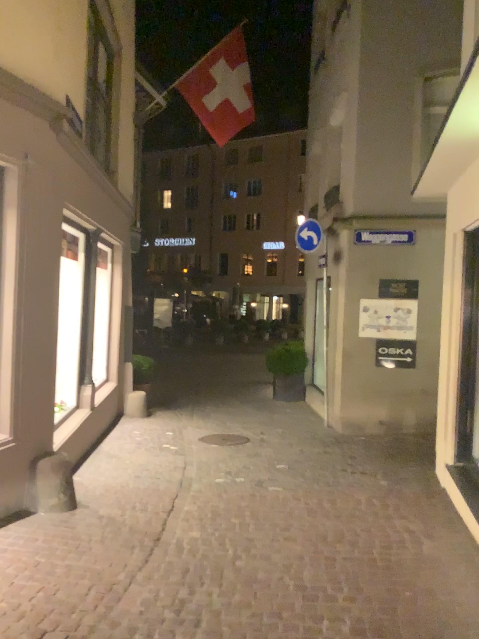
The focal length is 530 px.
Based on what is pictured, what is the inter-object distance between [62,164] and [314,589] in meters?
3.94

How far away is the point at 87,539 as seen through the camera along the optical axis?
3752mm

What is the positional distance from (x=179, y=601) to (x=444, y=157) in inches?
144

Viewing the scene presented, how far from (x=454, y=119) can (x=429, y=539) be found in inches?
115

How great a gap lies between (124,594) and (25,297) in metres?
2.29

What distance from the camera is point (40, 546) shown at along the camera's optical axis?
11.7ft

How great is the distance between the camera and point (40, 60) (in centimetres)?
422

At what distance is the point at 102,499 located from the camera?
15.0 ft

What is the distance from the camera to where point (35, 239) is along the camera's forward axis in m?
4.25

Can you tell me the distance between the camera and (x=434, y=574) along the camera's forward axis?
3.36m

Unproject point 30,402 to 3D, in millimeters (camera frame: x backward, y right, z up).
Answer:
(-4246, -1669, -715)

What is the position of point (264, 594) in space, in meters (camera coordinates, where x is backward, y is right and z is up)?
(-3.07, 0.15, -1.63)

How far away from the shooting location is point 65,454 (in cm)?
475

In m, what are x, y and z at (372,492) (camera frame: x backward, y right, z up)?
(-4.96, 1.25, -1.67)

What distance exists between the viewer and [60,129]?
15.2 feet

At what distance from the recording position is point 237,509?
4480 millimetres
